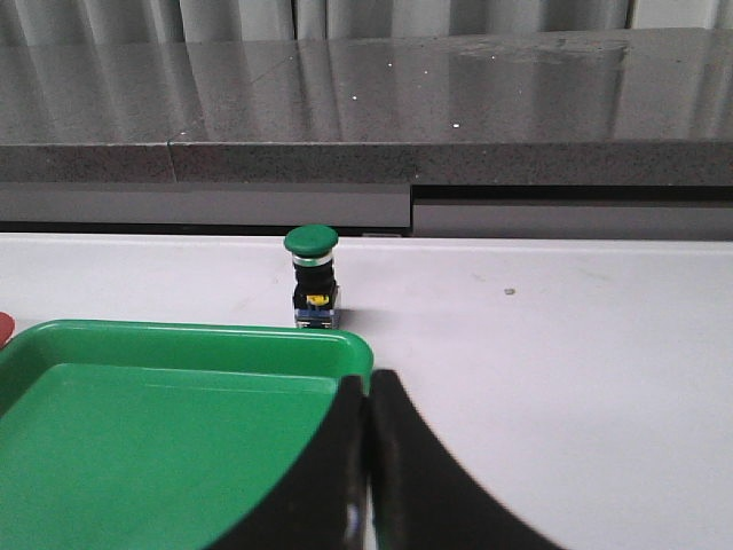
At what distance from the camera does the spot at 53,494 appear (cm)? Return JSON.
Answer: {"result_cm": 30.8}
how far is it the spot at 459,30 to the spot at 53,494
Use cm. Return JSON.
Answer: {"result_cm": 89.8}
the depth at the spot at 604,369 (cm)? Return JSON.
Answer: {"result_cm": 37.8}
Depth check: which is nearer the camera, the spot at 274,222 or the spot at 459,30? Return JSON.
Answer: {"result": "spot at 274,222"}
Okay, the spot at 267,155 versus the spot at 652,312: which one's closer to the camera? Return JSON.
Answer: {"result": "spot at 652,312"}
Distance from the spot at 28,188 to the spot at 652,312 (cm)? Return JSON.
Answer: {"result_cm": 58.6}
